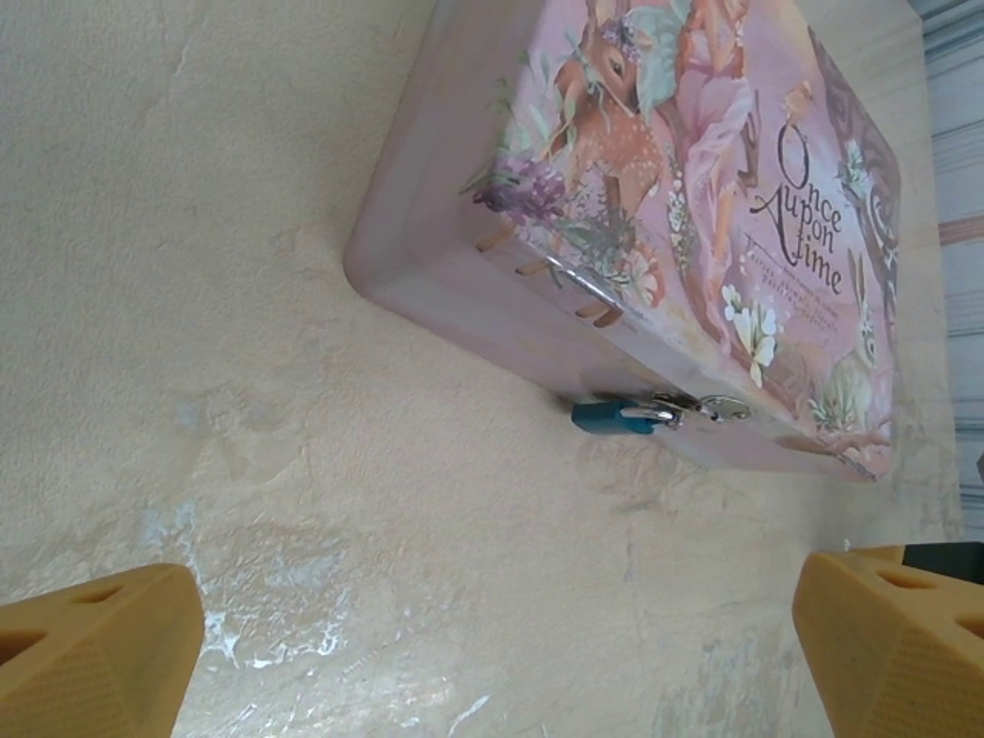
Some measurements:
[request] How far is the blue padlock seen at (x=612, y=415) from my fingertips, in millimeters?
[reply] 151 mm
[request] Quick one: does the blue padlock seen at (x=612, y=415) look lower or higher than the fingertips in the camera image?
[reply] Higher
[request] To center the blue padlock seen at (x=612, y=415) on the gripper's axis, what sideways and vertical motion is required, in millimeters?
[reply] Right: 48 mm and down: 49 mm
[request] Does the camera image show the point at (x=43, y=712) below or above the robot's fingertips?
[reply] Below
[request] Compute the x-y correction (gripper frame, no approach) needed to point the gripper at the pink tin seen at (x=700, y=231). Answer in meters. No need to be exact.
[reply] Right: 0.07 m and up: 0.03 m
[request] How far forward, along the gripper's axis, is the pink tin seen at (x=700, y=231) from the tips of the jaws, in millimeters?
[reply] 123 mm
